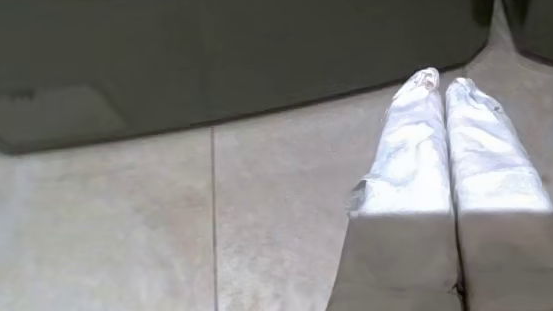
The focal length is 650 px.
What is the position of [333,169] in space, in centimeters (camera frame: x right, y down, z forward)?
(7.0, 1.6, 80.5)

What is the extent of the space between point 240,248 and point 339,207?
12.5cm

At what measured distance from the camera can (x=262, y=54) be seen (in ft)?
2.385

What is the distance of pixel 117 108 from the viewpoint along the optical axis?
792 millimetres

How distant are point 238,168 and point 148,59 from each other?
0.615ft

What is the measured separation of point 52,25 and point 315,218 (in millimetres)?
348

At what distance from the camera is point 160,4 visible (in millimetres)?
640

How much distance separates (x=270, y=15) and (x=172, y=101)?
184mm

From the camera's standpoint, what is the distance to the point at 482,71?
2.681 ft

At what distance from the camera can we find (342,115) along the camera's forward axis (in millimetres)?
833

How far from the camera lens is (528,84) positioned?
79.6cm

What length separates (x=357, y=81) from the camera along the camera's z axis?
2.637ft

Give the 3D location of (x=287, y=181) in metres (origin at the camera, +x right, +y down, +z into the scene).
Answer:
(0.014, 0.031, 0.810)

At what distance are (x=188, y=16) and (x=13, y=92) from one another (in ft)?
0.734

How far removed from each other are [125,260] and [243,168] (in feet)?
0.572

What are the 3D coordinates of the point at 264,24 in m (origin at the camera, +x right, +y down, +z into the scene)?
(-0.012, -0.136, 0.681)

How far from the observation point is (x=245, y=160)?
0.834 metres

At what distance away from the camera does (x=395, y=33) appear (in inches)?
28.60
